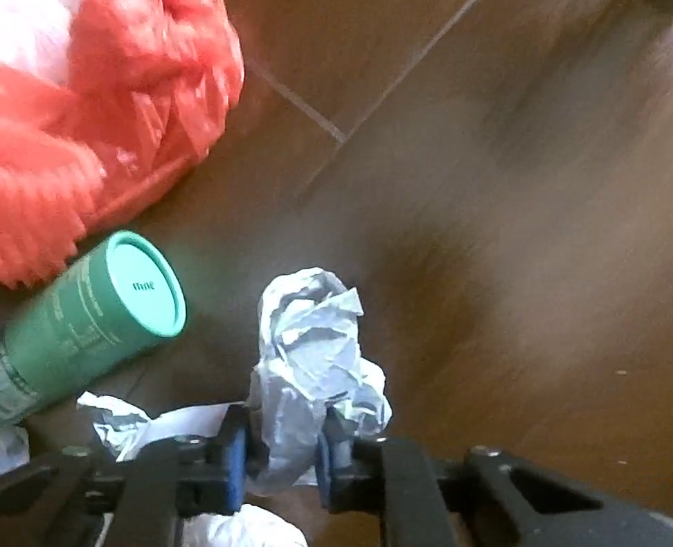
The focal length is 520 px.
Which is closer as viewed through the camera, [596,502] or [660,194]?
[596,502]

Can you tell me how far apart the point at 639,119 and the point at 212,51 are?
189 millimetres

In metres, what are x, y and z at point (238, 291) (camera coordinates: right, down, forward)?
(-0.045, 0.008, 0.235)

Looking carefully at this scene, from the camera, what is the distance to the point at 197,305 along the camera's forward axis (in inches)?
9.39

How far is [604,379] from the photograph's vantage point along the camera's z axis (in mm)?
205

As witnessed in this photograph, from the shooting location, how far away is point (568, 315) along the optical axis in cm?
20.8

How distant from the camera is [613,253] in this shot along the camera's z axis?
203 mm

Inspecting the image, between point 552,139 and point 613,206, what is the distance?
0.130 feet

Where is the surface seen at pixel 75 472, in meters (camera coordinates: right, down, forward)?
(-0.044, 0.034, 0.075)

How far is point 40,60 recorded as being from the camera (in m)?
0.180

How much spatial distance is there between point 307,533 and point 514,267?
0.525 feet

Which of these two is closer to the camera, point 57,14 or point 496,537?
point 496,537

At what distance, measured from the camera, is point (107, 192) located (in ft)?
0.671

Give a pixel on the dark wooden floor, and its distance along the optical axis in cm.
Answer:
(536, 171), 20.8 cm

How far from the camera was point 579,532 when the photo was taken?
60 millimetres

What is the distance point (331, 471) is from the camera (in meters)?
0.099

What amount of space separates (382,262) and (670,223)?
0.445ft
